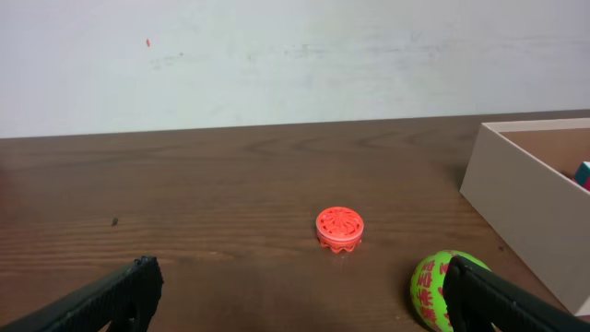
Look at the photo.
- Based on this wrist cam shot, is the orange disc left of where the TCP is now? Reply YES or NO.
- NO
- I need to know whether the green ball is less than 10 cm from the hand's fingertips. Reply YES or NO.
- NO
- How far is it, along the gripper's heading, from the fingertips to the orange disc?
- Estimated 20.1 cm.
